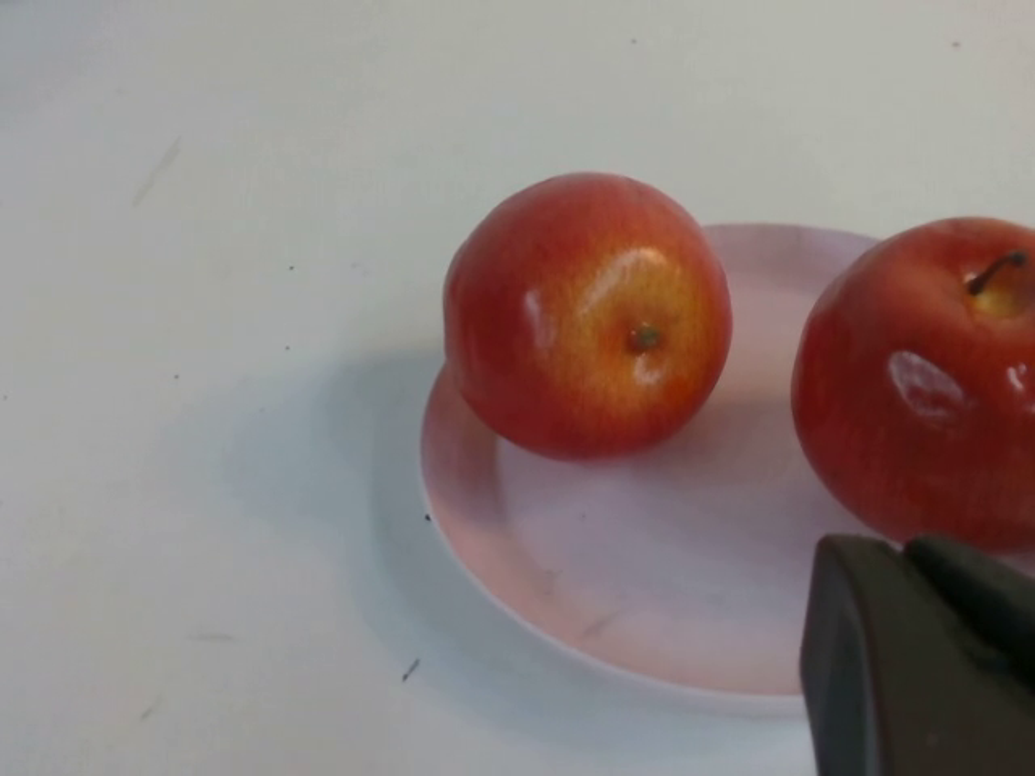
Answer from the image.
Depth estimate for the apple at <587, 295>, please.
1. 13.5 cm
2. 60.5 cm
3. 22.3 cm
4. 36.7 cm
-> 3. 22.3 cm
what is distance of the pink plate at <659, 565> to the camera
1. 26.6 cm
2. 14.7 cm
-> 1. 26.6 cm
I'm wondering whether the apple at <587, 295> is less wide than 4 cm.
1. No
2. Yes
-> 1. No
